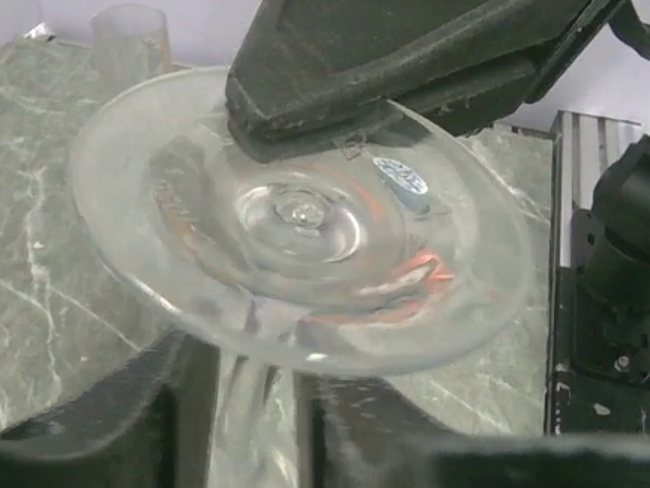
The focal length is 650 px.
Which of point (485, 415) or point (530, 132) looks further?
point (530, 132)

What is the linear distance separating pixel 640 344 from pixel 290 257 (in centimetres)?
50.9

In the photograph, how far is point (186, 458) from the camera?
0.353 feet

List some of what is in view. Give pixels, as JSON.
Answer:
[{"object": "stem", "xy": [255, 392]}]

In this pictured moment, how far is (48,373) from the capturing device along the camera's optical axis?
47.9 cm

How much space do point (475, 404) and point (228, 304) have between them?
1.440 feet

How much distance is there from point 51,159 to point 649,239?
0.558 m

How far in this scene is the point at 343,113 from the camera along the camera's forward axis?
112 millimetres

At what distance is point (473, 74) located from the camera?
0.447 ft

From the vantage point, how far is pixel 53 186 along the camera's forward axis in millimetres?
630

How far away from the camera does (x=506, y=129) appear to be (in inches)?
30.03

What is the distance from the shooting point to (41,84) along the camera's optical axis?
2.491ft

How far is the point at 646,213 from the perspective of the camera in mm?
479

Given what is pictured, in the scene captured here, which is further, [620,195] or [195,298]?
[620,195]

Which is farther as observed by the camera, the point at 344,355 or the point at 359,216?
the point at 359,216

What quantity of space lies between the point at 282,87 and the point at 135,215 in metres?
0.034

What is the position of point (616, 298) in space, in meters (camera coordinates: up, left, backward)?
(-0.044, -0.237, -0.544)

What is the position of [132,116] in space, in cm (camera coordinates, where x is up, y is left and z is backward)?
(2.1, 3.1, -10.3)
